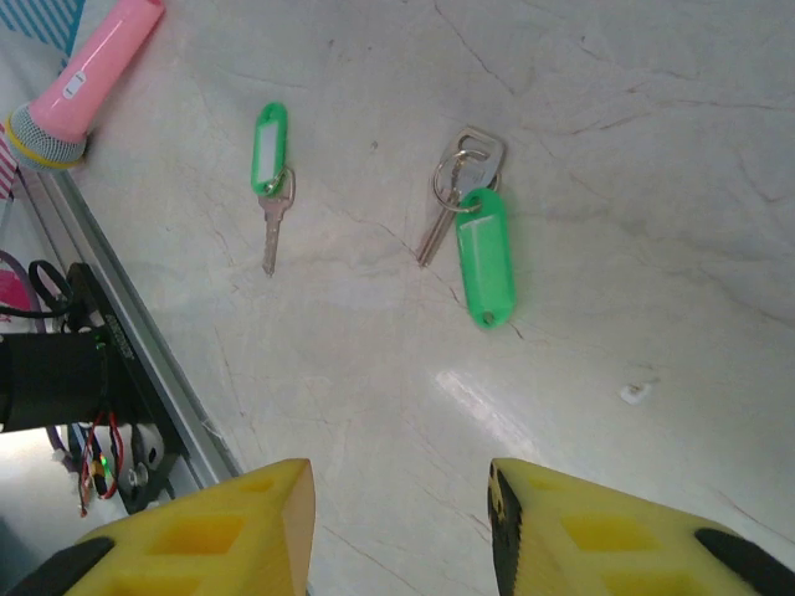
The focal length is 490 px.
**Sideways adjustment for the metal rail at (137,311)?**
7.0 inches to the left

**The pink tube at (93,75): how do the jaws need to move on all three axes to get there?**
8.4 inches to the left / 2.5 inches up / 12.1 inches forward

**The metal rail at (137,311): still ahead of the fingertips after they advance 4 inches in the direction they face?**
yes

